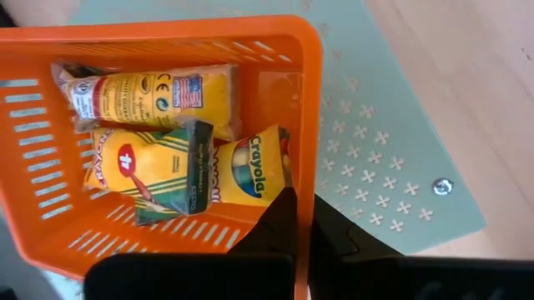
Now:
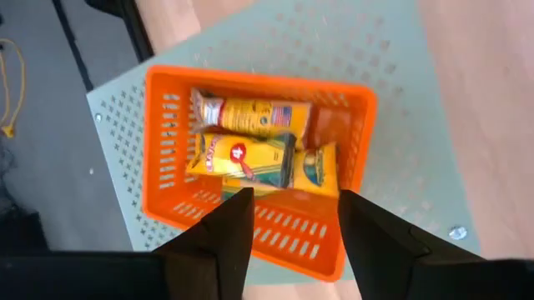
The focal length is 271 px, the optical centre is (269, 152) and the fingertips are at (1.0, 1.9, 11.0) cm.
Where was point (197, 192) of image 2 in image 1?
[113, 210]
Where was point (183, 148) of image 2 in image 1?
[74, 155]
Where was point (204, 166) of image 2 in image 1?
[97, 180]
